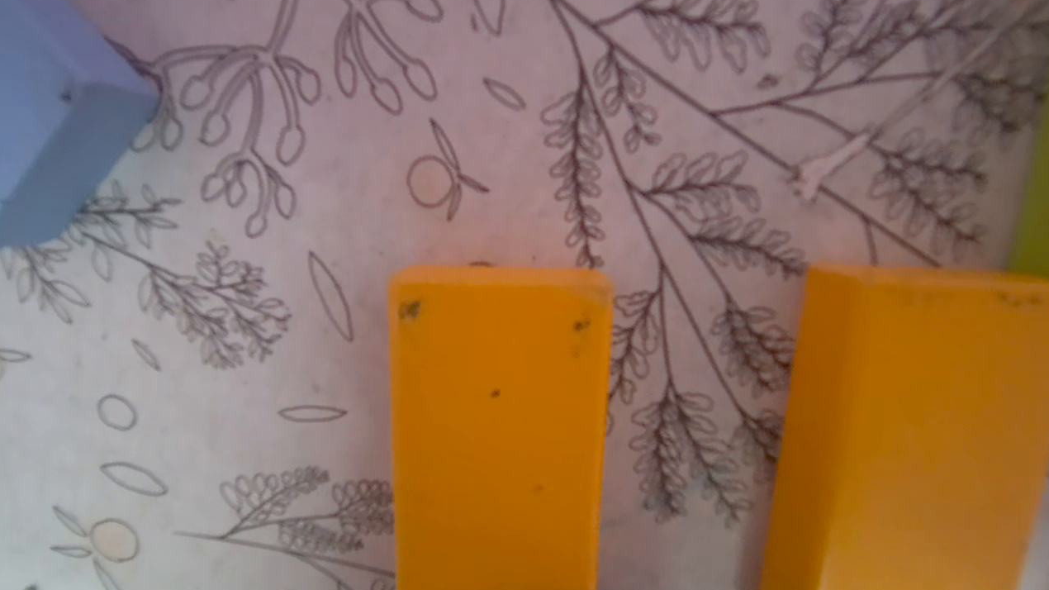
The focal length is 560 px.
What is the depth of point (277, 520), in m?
0.097
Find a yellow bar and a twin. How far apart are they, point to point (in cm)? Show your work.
Yellow bar: at (498, 443), depth ~ 7.5 cm
Twin: at (909, 487), depth ~ 7.4 cm
Offset across the image ~ 5.5 cm
Depth offset = 7.5 - 7.4 = 0.1 cm
Total distance = sqrt(offset across the image**2 + depth offset**2) = sqrt(5.5**2 + 0.1**2) = 5.5 cm
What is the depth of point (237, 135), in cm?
8.3
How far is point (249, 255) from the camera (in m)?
0.087
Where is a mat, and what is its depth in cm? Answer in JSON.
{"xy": [309, 100], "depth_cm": 8.2}
